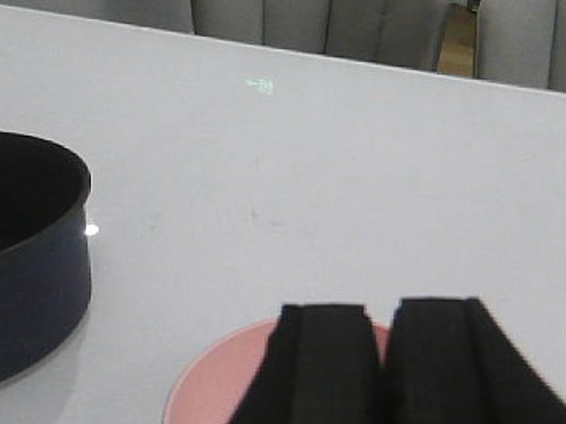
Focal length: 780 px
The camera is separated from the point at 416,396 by 8.8cm.
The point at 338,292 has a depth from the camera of 53.9cm.
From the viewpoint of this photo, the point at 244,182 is 67.6cm away.
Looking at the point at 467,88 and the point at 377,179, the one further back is the point at 467,88.
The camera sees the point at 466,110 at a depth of 83.3cm.
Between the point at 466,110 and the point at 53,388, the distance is 53.5cm.
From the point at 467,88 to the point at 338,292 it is 44.2cm.
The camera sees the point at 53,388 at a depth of 45.9cm.
